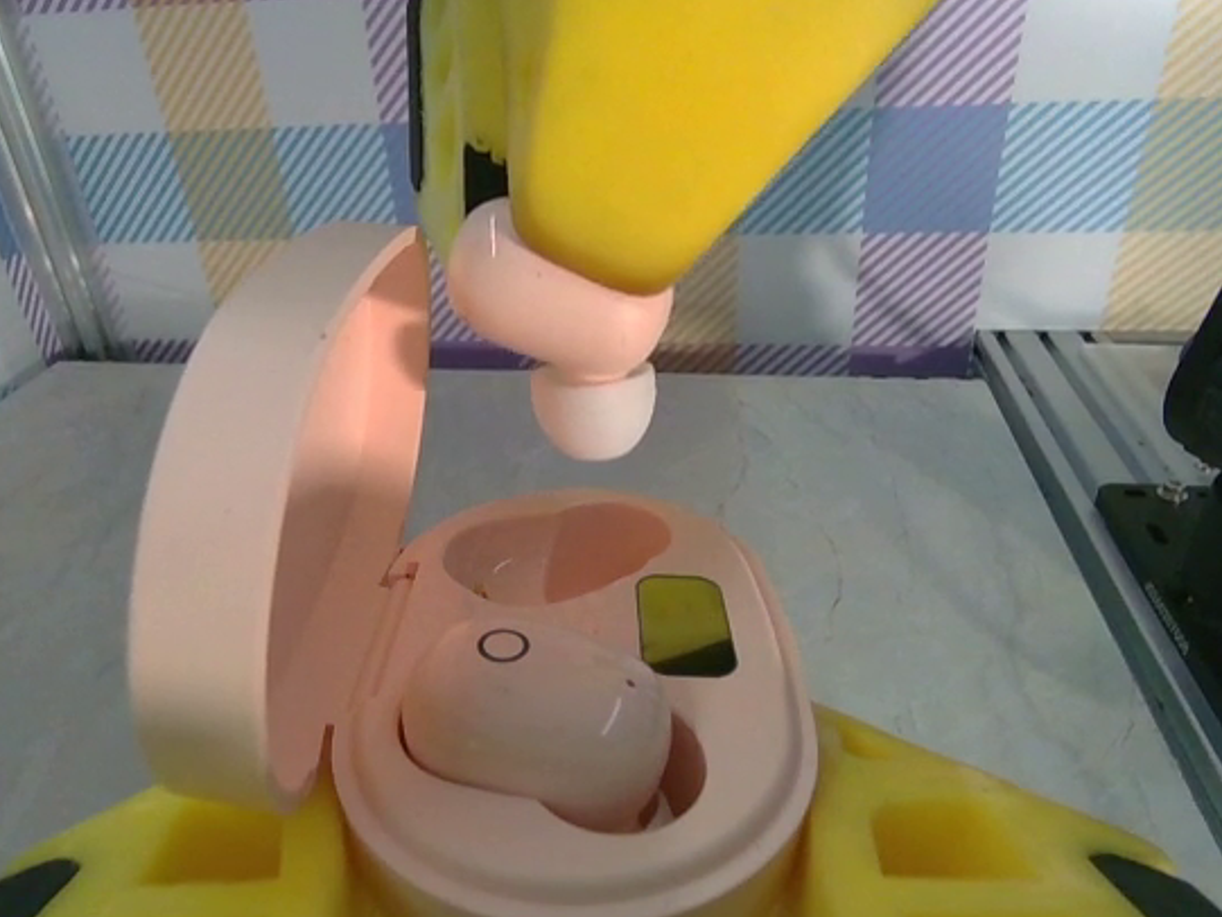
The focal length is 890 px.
Would nudging the camera rightward bring the pink charging case seen at (240,527) closer to the middle of the view?
no

Would the NumPy slice img[:, img.shape[1] // 2:] include the part of the pink charging case seen at (240,527)?
no

